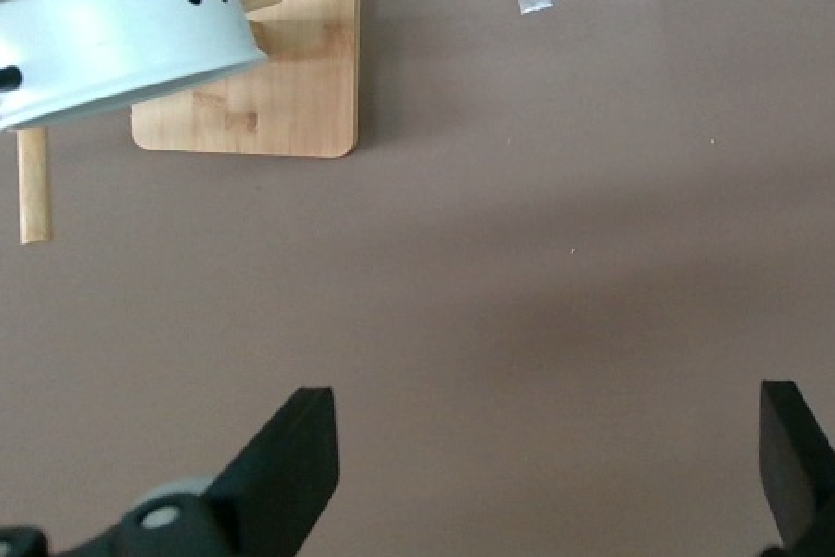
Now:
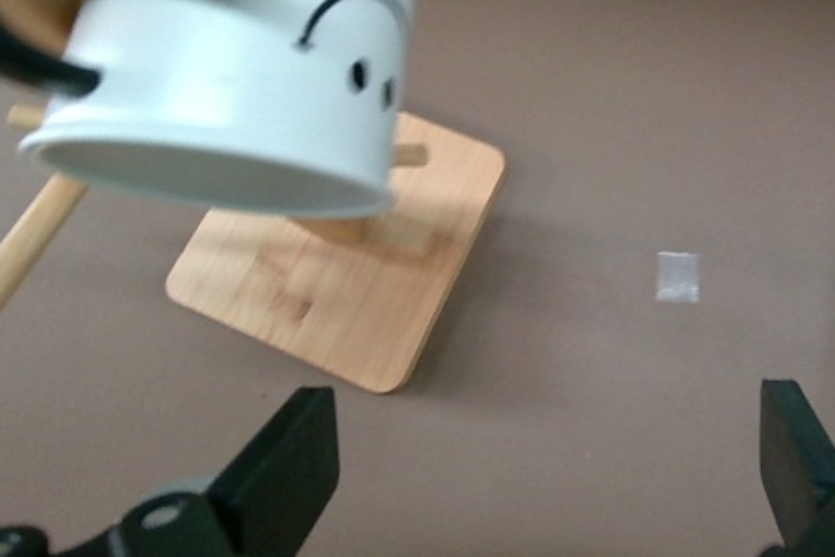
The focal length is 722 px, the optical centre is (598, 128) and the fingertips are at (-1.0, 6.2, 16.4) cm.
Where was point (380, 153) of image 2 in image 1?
[241, 31]
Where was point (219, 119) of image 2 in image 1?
[120, 70]
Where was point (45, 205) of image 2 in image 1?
[28, 149]
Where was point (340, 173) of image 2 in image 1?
[222, 65]
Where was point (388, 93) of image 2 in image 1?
out of view
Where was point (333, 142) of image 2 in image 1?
[204, 46]
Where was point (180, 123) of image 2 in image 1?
[95, 83]
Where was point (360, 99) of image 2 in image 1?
[204, 5]
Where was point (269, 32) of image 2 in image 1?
out of view
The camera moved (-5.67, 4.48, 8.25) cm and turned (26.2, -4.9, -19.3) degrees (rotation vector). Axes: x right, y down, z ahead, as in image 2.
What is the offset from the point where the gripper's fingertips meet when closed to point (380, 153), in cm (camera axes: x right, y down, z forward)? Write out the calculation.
In image 1: (241, 31)
Lens distortion: small
Without the rotation = (241, 31) rotated by (-26.2, 4.9, 19.3) degrees = (307, 258)
Disparity in y = 258 − 153 = 105 px
Pixels from centre = 258 − 128 = 130 px
Depth = (focal length × move down − pixels from centre × move ahead) / disparity = (722 × 4.48 − 130 × 8.25) / 105 = (3234.56 − 1072.5) / 105 = 2162.06 / 105 = 20.6 cm
Right of the camera = (x − centre x) × depth / focal length = (380 − 598) × 20.6 / 722 = -6.2 cm
Down from the camera = (y − centre y) × depth / focal length = (153 − 128) × 20.6 / 722 = 0.7 cm
From the fingertips = (right, down, depth) − fingertips = (-6.2, 0.7, 20.6) − (-1.0, 6.2, 16.4) = (-5.2, -5.5, 4.2) cm
If I closed now, would that point be between the fingertips? no
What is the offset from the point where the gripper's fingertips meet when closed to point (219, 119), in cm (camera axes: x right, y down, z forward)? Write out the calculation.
In image 1: (120, 70)
Lens distortion: small
Without the rotation = (120, 70) rotated by (-26.2, 4.9, 19.3) degrees = (185, 254)
Disparity in y = 254 − 119 = 135 px
Pixels from centre = 254 − 128 = 126 px
Depth = (focal length × move down − pixels from centre × move ahead) / disparity = (722 × 4.48 − 126 × 8.25) / 135 = (3234.56 − 1039.5) / 135 = 2195.06 / 135 = 16.3 cm
Right of the camera = (x − centre x) × depth / focal length = (219 − 598) × 16.3 / 722 = -8.6 cm
Down from the camera = (y − centre y) × depth / focal length = (119 − 128) × 16.3 / 722 = -0.2 cm
From the fingertips = (right, down, depth) − fingertips = (-8.6, -0.2, 16.3) − (-1.0, 6.2, 16.4) = (-7.6, -6.4, -0.1) cm
If I closed now, would that point be between the fingertips? no
